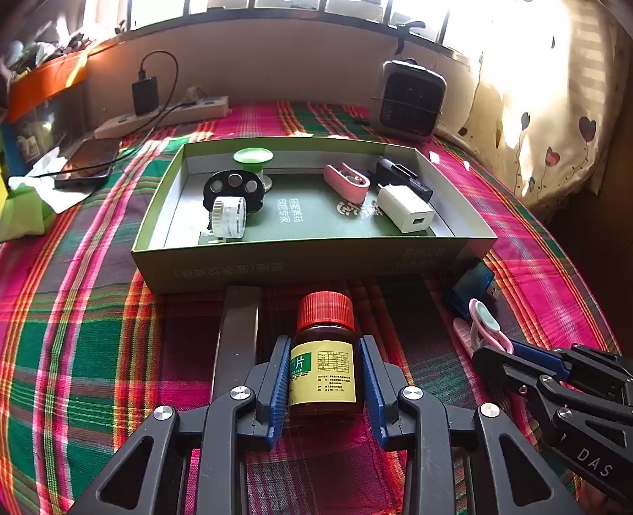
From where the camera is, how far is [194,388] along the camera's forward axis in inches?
4.11

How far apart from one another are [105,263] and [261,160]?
0.480 ft

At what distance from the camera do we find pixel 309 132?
0.35 metres

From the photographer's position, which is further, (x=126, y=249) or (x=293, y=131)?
(x=293, y=131)

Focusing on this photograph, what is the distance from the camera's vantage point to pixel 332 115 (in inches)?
17.23

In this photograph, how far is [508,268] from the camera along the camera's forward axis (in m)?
0.20

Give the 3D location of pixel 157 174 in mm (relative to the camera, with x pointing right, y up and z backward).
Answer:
(-167, 90, -227)

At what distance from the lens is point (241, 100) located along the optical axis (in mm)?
467

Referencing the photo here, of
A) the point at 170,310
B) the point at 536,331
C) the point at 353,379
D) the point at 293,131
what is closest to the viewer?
the point at 353,379

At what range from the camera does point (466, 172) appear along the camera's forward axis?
351mm

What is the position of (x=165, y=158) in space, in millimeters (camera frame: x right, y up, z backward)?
(-176, 118, -250)

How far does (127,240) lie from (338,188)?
0.603ft

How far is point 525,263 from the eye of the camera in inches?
8.27

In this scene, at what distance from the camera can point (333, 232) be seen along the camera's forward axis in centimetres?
19.1

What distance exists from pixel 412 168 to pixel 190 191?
0.758ft

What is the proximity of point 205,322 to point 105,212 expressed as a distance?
16.9 centimetres

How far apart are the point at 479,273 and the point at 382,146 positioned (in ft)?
0.54

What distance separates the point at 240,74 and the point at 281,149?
0.36 metres

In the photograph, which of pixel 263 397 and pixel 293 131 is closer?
pixel 263 397

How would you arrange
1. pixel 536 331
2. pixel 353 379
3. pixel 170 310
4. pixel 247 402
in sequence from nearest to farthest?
1. pixel 247 402
2. pixel 353 379
3. pixel 170 310
4. pixel 536 331

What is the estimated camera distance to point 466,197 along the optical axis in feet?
0.93

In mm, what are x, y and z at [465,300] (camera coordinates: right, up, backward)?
(98, -27, -150)

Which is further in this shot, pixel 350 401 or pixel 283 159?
pixel 283 159
